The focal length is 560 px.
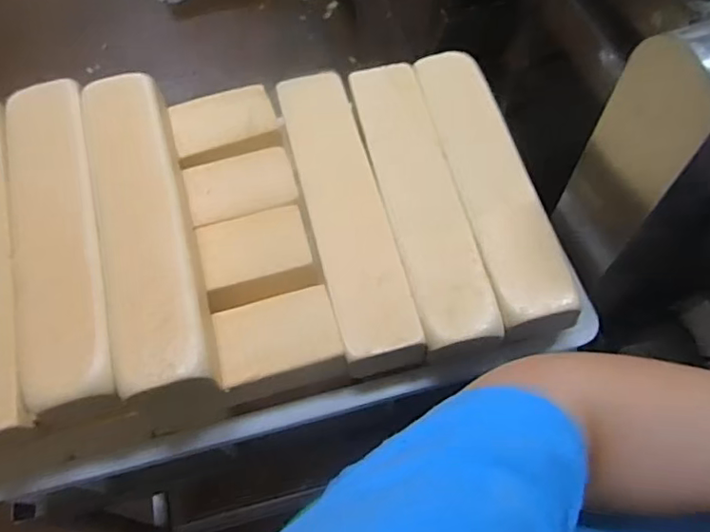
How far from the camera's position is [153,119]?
0.575 m

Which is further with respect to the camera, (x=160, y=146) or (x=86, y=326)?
(x=160, y=146)

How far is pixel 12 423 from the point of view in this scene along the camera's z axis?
45.4cm

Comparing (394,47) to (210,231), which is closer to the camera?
(210,231)

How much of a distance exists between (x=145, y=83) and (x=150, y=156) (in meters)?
0.093

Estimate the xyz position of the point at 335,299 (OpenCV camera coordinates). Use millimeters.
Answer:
(-19, 33, 544)

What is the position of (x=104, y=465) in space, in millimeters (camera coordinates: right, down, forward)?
(-247, 197, 555)

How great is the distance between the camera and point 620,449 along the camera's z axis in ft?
1.027

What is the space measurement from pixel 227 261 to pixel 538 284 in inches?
12.12

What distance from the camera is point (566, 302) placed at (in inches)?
20.66

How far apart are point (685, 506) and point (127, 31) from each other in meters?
2.100

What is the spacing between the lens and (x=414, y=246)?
570mm

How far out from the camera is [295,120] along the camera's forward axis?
64.6 centimetres

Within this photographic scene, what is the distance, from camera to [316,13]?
6.082 ft

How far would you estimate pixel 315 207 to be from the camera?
59.2 cm

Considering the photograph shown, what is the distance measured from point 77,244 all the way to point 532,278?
1.414 feet

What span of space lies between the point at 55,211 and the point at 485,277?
0.417 m

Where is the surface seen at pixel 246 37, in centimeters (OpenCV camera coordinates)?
(-35.3, -74.5, 183.3)

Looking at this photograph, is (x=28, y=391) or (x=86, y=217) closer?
(x=28, y=391)

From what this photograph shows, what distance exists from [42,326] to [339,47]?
4.876 ft

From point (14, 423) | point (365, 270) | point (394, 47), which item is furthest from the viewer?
point (394, 47)

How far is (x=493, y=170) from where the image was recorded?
23.59 inches

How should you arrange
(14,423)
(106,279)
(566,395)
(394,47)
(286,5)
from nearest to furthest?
(566,395) → (14,423) → (106,279) → (394,47) → (286,5)
